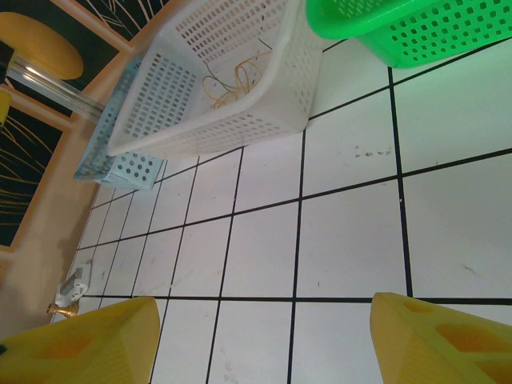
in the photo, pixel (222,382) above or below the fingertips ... below
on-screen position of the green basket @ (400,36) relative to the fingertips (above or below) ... above
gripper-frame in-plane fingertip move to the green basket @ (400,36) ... 4in right, then 3in up
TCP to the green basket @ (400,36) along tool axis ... 8in
